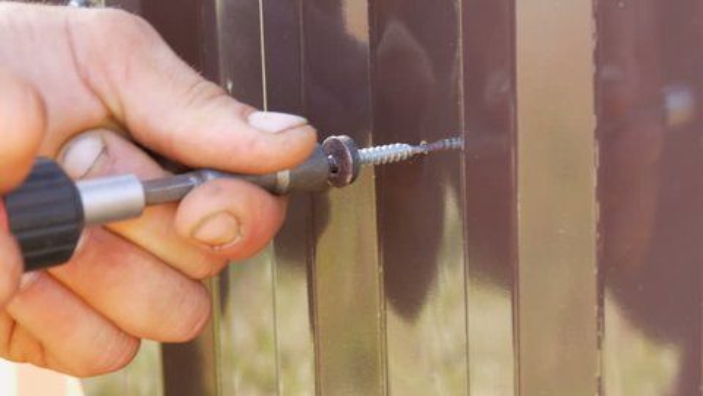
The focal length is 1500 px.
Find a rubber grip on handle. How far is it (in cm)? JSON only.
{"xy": [46, 216], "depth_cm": 39.9}
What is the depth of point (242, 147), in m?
0.435
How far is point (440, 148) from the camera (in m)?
0.483
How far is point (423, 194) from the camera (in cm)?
49.1
